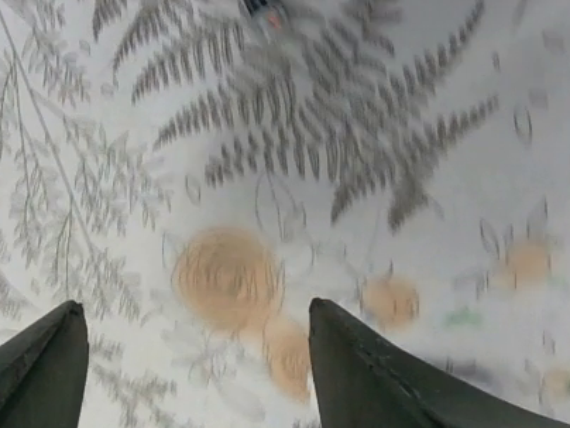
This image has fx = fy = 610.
1. Work out how far pixel [519, 335] is from the camera's viewpoint.
8.0 inches.
2. Depth ordering question: pixel [373, 91] in front of pixel [11, 284] relative to the camera?
Yes.
3. Distance, pixel [11, 284] to pixel [515, 144]?
7.7 inches.
4. Could you estimate how far pixel [515, 144] is from the camera?
7.5 inches.
5. I'd like to know the distance between pixel [521, 322] and pixel [373, 91].
3.4 inches.
6. Tell me the distance between pixel [519, 335] and pixel [193, 75].
5.3 inches.
7. What's the depth of pixel [193, 75] in this frame?
8.1 inches.
